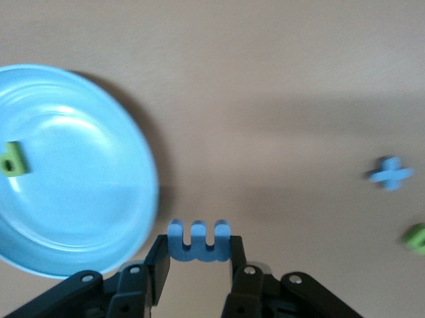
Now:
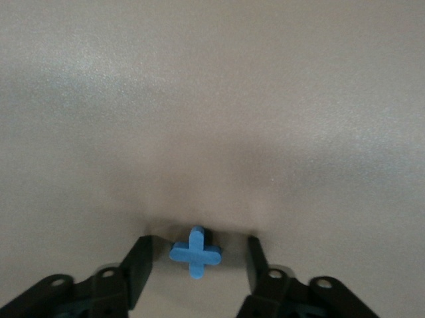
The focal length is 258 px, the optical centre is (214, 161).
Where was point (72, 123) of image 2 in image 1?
[294, 107]
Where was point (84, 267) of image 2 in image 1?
[309, 201]
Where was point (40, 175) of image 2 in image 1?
[275, 146]
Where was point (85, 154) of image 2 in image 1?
[305, 125]
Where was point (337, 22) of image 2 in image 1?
out of view
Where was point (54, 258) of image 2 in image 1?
[289, 198]
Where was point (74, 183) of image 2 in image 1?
[299, 146]
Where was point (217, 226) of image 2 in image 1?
[399, 152]
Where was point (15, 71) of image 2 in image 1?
[252, 82]
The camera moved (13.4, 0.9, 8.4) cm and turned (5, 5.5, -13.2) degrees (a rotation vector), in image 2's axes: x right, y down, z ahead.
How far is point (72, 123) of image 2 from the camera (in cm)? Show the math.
Same point in image 1: (294, 107)
Lens distortion: small
Without the rotation = (294, 107) rotated by (-5, -5.5, 13.2) degrees = (274, 147)
Parallax in x = 274 - 72 = 202 px
Pixels from centre = 274 - 214 = 60 px
Depth = (focal length · move right - pixels from centre · move ahead) / parallax = (258 · 13.4 - 60 · 8.4) / 202 = (3457.2 - 504) / 202 = 2953.2 / 202 = 14.6 cm
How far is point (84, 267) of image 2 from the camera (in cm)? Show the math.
Same point in image 1: (309, 201)
Lens distortion: small
Without the rotation = (309, 201) rotated by (-5, -5.5, 13.2) degrees = (270, 241)
Parallax in x = 270 - 84 = 186 px
Pixels from centre = 270 - 214 = 56 px
Depth = (focal length · move right - pixels from centre · move ahead) / parallax = (258 · 13.4 - 56 · 8.4) / 186 = (3457.2 - 470.4) / 186 = 2986.8 / 186 = 16.1 cm
